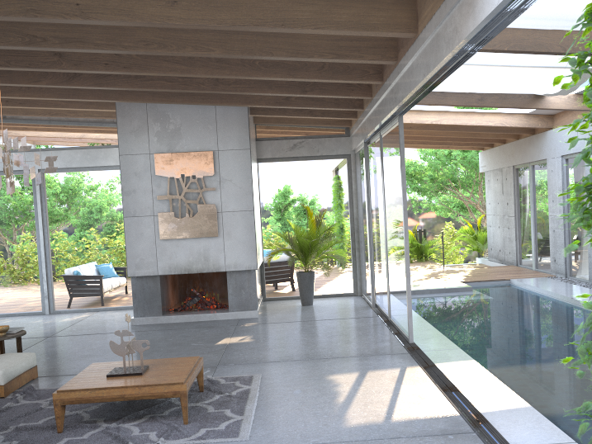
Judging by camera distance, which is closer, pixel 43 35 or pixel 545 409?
pixel 545 409

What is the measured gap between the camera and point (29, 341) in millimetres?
10706

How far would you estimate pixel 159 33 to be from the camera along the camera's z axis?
752cm

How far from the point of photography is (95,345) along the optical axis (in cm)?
999

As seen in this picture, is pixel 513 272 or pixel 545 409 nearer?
pixel 545 409

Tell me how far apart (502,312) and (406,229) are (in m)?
3.33

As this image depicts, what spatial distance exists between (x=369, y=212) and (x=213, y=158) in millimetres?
2653

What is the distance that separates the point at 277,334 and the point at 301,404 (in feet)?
12.2

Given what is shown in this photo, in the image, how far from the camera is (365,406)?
19.9 feet

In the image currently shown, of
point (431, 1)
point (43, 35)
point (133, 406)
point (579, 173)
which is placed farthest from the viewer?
point (579, 173)

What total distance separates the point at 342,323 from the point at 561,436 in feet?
19.0

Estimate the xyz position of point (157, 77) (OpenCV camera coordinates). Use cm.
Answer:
(-182, -189, 986)

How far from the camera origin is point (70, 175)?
45.3ft

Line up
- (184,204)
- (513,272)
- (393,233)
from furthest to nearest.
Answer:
(513,272), (184,204), (393,233)

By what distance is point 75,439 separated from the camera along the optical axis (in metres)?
5.65

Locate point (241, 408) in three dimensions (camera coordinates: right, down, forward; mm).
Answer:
(-466, 1593, 6236)

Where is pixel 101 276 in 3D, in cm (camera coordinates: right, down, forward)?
(-360, 101, 1383)

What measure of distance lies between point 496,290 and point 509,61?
230 inches

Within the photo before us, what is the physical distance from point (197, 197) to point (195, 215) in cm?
29

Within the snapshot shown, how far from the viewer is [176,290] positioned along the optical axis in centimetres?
1335

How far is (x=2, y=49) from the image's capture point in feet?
28.5

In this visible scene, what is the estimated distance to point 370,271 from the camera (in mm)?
12012
